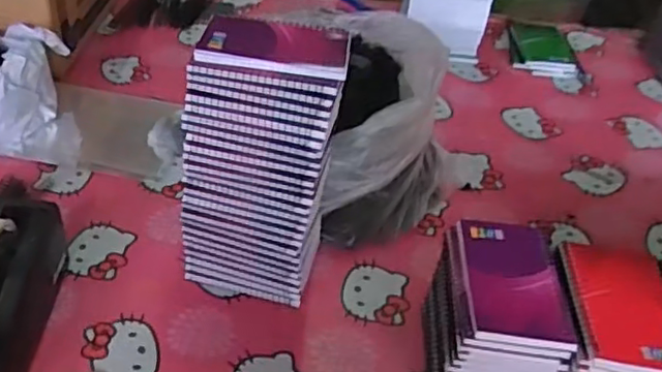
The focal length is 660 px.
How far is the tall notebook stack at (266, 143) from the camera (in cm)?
67.5
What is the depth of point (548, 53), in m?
1.146
